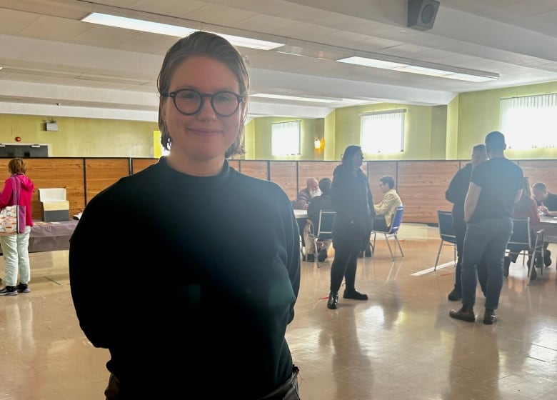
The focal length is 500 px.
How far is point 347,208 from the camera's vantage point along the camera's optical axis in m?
4.56

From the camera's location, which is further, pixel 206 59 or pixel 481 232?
pixel 481 232

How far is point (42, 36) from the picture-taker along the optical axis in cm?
644

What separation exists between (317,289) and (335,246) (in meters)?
0.98

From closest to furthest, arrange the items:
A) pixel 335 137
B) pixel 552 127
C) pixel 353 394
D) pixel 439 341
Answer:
pixel 353 394
pixel 439 341
pixel 552 127
pixel 335 137

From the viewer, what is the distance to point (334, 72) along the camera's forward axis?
9.16m

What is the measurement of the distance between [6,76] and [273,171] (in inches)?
203

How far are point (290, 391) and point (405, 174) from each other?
10.6 m

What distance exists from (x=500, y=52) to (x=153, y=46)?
189 inches

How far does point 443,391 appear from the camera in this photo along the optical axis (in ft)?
9.84

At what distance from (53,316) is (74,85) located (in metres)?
6.95

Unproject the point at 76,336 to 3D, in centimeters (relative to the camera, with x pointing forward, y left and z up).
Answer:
(401, 161, -109)

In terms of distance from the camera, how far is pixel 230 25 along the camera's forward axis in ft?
19.2

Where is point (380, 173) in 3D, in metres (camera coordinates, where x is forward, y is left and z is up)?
(11.41, -2.30, 0.59)

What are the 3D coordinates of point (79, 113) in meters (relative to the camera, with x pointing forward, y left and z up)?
(13.62, 5.37, 2.34)

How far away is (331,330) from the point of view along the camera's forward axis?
13.5ft

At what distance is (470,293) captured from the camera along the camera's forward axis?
4285 millimetres

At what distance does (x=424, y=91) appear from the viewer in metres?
11.5

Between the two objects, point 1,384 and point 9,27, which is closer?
point 1,384

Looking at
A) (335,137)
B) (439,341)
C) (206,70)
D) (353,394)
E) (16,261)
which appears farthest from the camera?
(335,137)

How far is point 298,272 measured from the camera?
117cm

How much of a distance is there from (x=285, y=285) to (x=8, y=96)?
35.0 feet
